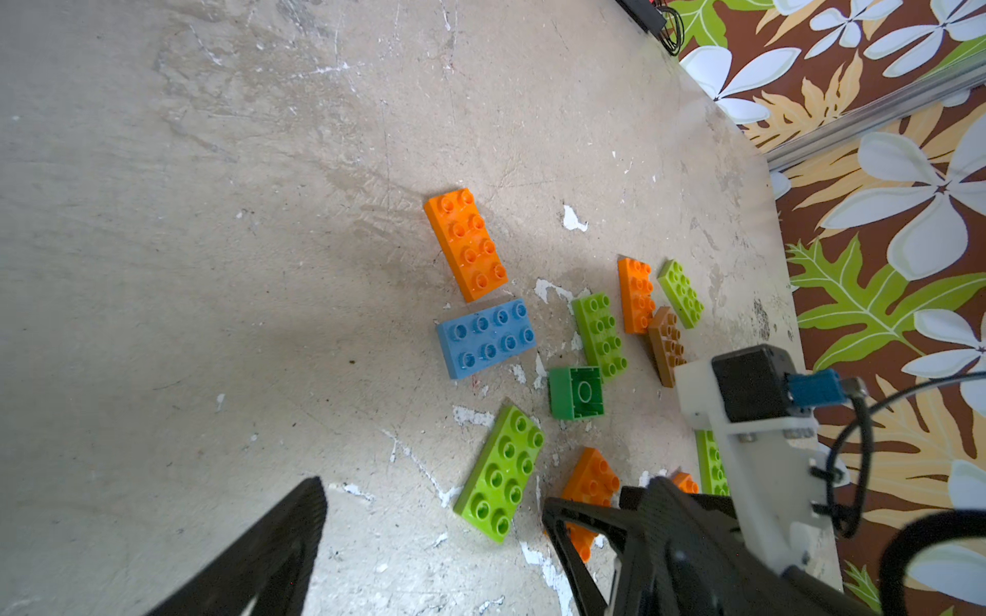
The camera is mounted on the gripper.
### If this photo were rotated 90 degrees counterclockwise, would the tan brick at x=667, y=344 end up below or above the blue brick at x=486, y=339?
above

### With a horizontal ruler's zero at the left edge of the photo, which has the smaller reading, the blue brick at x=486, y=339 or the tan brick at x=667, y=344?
the blue brick

